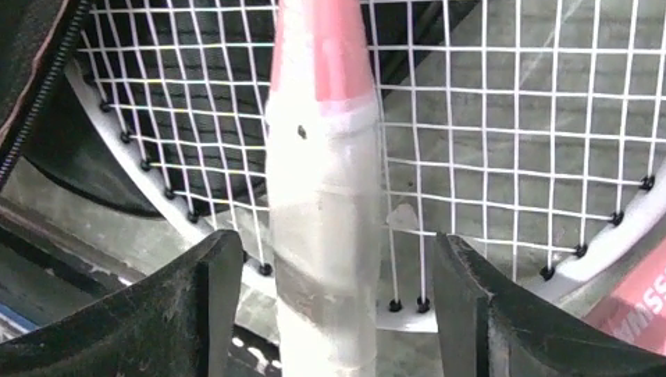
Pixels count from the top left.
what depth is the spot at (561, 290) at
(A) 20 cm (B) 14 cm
B
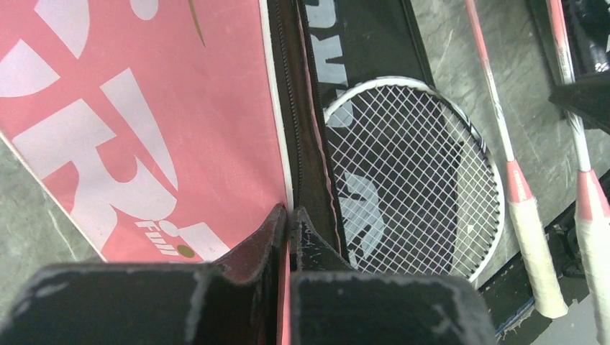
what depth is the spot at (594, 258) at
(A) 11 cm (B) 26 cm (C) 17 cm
B
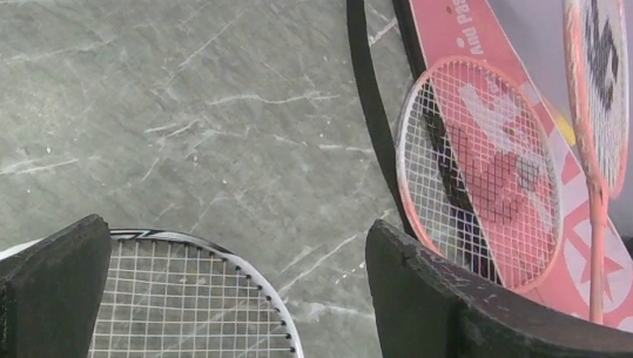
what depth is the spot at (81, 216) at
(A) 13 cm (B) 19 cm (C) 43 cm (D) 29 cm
D
